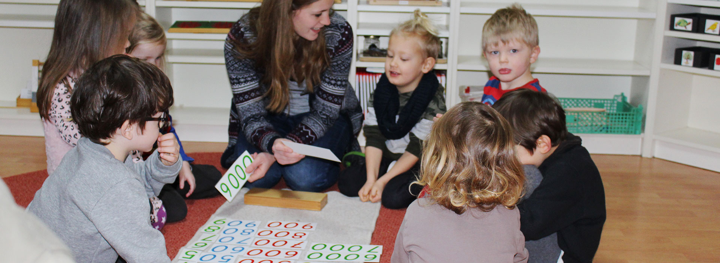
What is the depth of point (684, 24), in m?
2.400
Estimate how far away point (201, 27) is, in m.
2.590
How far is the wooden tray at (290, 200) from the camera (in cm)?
184.9
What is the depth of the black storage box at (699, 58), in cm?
240.4
